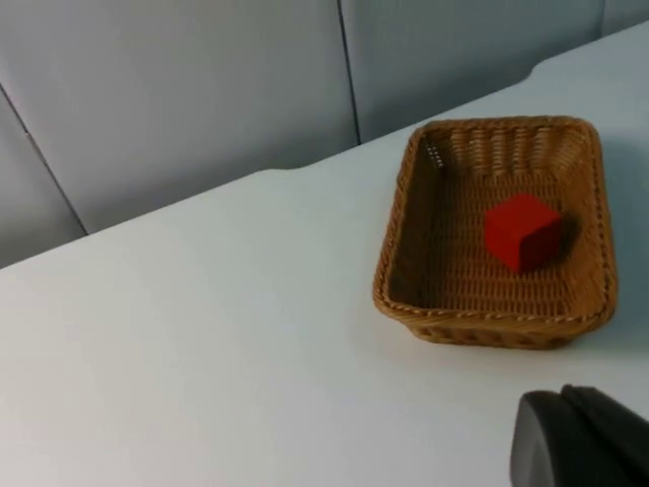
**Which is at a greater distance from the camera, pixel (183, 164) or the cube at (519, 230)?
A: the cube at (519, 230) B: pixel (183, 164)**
B

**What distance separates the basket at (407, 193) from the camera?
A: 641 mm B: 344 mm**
A

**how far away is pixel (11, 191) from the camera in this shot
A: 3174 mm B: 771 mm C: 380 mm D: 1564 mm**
B

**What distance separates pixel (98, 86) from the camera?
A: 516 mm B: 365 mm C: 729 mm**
C

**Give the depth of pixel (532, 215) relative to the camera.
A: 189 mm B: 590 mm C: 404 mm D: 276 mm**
B

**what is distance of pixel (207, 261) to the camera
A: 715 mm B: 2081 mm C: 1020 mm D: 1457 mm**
A

